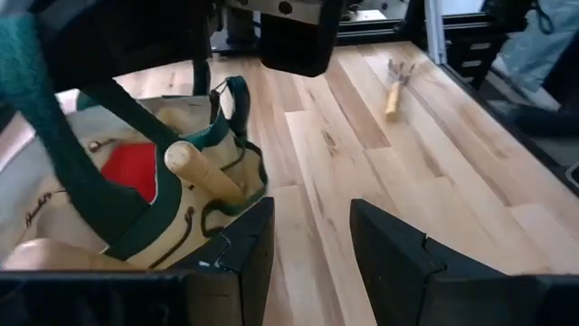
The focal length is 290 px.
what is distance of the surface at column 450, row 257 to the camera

around 6.3 cm

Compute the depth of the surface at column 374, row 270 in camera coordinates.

around 8.4 cm

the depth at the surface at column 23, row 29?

around 9.0 cm

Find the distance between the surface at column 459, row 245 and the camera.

around 30.2 cm

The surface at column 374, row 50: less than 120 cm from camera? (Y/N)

Y

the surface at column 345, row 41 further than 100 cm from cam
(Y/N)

N

